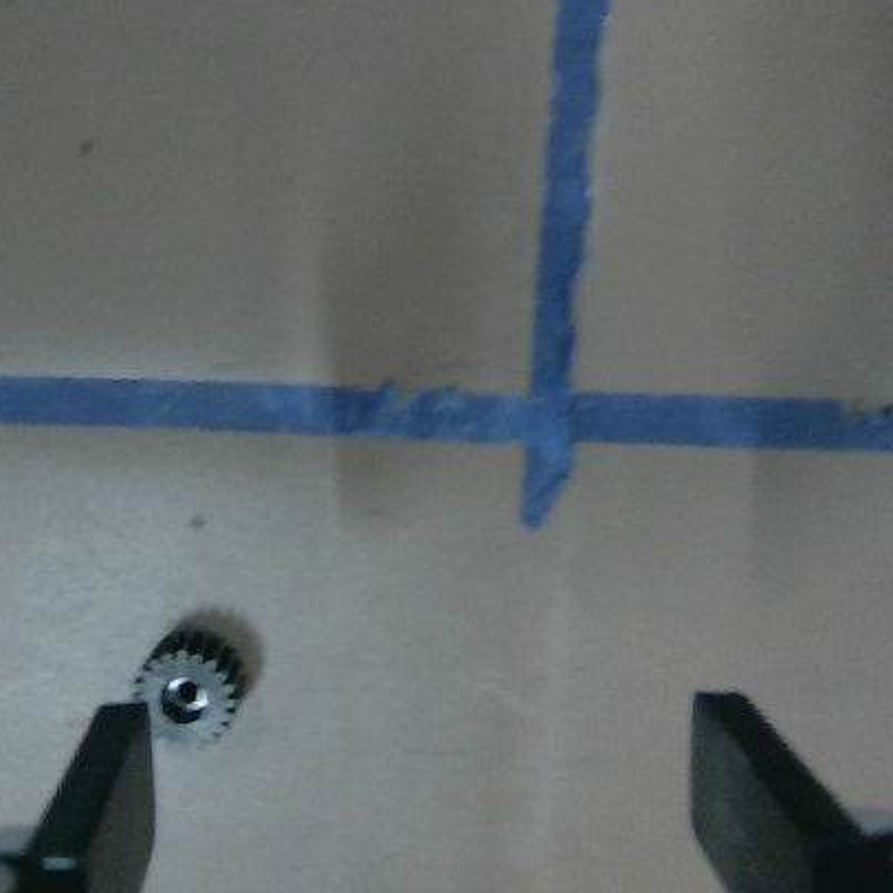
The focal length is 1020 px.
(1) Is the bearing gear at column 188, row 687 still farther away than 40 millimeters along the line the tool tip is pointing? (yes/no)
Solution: yes
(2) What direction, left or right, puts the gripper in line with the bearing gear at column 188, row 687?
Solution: For the bearing gear at column 188, row 687, it's left.
